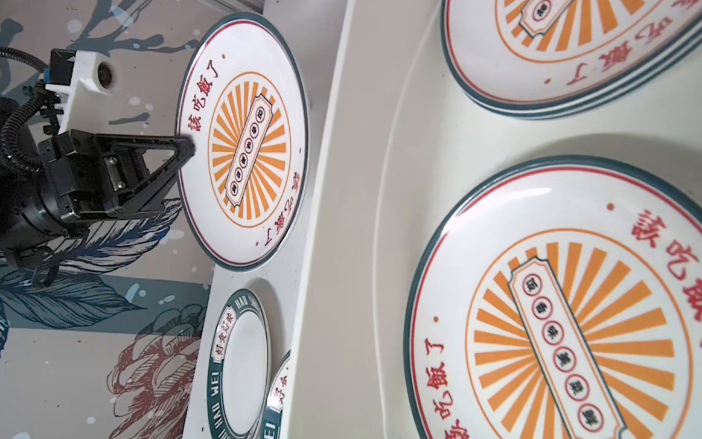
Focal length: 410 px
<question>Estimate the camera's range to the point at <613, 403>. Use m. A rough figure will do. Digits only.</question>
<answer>0.17</answer>
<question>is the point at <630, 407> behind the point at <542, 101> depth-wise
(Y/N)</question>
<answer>N</answer>
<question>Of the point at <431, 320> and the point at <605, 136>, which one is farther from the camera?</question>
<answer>point at <431, 320></answer>
